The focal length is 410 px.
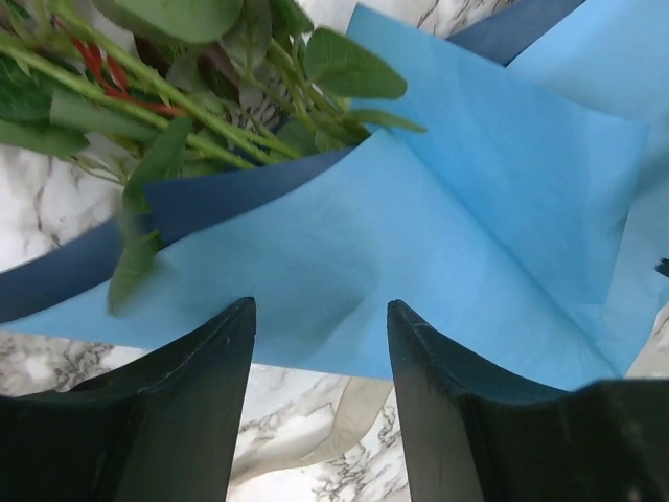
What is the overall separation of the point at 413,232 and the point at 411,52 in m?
0.078

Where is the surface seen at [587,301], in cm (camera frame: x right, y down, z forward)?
(16.3, 3.0, 26.4)

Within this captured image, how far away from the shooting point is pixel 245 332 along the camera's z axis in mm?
132

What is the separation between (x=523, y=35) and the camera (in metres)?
0.190

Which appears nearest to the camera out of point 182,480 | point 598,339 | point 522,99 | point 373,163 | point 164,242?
point 182,480

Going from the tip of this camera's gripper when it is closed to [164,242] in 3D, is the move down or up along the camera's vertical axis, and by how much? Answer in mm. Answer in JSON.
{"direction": "up", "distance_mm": 23}

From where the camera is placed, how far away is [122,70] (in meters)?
0.135

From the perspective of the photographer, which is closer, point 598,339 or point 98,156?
point 98,156

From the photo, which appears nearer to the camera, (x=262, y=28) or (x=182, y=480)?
(x=182, y=480)

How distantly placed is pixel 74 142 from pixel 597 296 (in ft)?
0.956

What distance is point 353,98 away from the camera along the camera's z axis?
0.148 metres

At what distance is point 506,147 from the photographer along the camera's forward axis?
196 millimetres

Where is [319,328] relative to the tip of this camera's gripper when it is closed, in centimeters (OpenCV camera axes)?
(0.0, 0.8, 0.1)

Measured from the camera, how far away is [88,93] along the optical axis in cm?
13.0

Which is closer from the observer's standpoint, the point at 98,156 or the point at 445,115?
the point at 98,156

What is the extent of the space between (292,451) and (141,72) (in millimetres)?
227

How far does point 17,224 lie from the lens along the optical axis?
183mm

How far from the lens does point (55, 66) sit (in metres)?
0.127

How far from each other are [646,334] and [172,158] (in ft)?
1.076

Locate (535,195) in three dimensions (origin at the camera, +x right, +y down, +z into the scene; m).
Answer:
(0.104, -0.032, 0.213)

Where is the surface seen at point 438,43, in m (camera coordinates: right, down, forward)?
(0.042, -0.089, 0.169)

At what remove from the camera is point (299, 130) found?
0.166 metres

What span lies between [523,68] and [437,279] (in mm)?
113

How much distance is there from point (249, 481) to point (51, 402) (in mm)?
253

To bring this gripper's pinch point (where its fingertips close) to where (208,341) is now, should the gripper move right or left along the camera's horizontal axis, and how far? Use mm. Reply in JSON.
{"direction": "left", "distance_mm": 25}

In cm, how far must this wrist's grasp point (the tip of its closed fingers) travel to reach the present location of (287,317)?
1.2

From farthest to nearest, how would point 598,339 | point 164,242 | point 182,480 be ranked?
point 598,339 > point 164,242 > point 182,480
